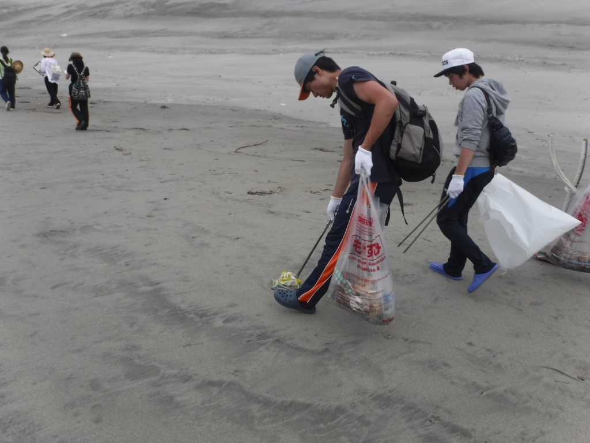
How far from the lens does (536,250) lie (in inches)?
137

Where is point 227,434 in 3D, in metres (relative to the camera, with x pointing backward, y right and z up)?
(-2.29, -0.30, -0.93)

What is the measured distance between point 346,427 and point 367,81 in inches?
67.3

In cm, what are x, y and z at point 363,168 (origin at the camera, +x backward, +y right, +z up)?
(-282, 37, 28)

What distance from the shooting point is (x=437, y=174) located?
670 centimetres

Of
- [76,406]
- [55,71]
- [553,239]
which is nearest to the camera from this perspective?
[76,406]

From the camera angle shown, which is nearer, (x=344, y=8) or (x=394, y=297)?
(x=394, y=297)

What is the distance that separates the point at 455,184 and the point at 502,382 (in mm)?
1220

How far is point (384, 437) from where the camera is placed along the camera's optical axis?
90.7 inches

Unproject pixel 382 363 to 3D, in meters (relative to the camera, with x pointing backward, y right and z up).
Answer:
(-2.79, 0.46, -0.75)

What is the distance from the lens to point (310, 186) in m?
5.89

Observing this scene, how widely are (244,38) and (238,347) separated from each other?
67.5 feet

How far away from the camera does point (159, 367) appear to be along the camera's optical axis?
270 cm

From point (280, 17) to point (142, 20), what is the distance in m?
7.27

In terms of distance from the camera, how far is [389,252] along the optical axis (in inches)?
166

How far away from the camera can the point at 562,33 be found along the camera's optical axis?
1902 centimetres

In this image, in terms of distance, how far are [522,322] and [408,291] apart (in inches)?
29.2

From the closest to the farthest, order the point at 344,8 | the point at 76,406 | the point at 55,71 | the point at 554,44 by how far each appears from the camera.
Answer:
the point at 76,406 → the point at 55,71 → the point at 554,44 → the point at 344,8

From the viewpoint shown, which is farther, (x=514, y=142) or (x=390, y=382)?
(x=514, y=142)

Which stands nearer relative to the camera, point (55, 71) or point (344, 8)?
point (55, 71)

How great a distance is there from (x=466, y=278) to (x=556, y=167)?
44.5 inches

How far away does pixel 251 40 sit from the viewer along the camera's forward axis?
21266mm

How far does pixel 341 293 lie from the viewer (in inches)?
117
